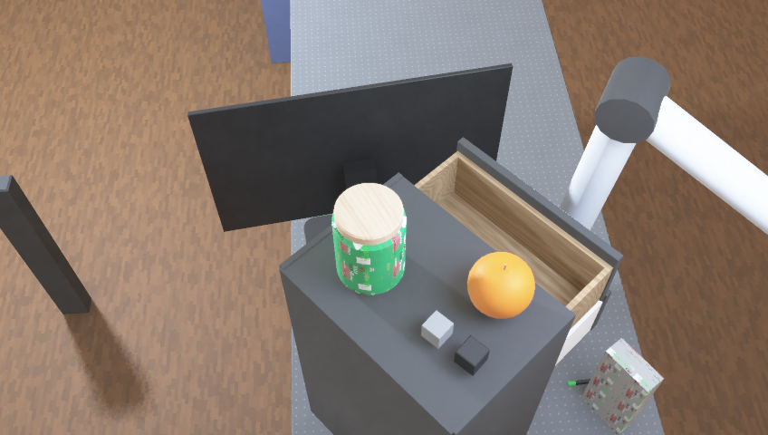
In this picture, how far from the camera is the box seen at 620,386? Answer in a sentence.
Its depth is about 1.26 m.

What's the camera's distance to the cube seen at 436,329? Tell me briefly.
Roughly 0.91 m.

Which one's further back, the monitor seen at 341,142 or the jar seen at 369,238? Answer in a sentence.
My answer is the monitor.

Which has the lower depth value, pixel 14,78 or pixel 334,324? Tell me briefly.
Pixel 334,324, it seems.

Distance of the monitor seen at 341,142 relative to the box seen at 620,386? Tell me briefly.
Just about 0.60 m.

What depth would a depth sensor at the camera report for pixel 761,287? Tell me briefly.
Roughly 2.44 m.

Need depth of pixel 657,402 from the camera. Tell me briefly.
Depth: 2.22 m.

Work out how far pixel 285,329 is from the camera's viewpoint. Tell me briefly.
2.37 m or so.

